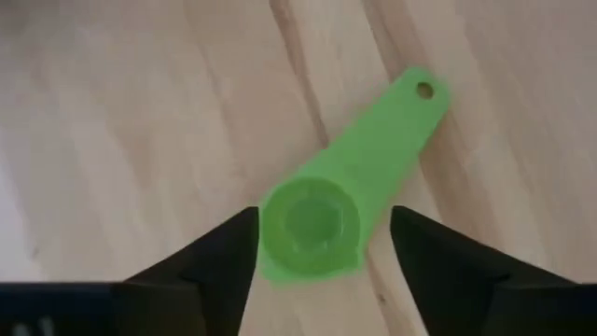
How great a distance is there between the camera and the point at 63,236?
191mm

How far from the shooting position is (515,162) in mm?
171

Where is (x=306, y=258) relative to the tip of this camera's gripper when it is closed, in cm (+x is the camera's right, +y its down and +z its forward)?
(-0.7, 2.7, 5.2)

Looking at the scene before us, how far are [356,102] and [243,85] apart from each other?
0.223 feet

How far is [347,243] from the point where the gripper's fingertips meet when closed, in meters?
0.057

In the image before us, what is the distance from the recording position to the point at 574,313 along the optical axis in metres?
0.043

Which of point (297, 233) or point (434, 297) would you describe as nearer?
point (434, 297)

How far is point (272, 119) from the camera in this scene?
180 millimetres

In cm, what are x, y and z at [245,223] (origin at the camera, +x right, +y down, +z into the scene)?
(-1.6, 1.6, 9.0)

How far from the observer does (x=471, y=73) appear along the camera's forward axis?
0.564ft

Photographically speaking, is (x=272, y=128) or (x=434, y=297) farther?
(x=272, y=128)

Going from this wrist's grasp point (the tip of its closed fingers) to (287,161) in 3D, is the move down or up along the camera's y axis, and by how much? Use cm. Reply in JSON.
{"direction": "up", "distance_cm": 2.5}

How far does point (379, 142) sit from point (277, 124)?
0.060m

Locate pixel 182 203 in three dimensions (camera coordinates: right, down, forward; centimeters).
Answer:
(-7.3, 2.0, 18.5)

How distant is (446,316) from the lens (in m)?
0.075

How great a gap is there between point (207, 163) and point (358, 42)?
0.378 ft

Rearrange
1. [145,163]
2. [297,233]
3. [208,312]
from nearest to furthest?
1. [208,312]
2. [297,233]
3. [145,163]

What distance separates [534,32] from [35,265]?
1.100ft

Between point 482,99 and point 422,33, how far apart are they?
0.052 m

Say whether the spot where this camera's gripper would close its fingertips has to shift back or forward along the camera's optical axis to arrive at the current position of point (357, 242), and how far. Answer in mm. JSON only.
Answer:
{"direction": "forward", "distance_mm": 52}

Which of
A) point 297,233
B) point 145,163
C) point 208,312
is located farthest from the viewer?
point 145,163

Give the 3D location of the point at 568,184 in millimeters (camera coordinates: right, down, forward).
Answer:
(152, 7, 170)

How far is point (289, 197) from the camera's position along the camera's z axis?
0.534 ft

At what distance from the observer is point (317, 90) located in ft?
0.584

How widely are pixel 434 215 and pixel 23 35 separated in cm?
27.7

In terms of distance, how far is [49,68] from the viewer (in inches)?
7.46

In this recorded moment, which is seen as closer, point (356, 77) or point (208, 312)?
point (208, 312)
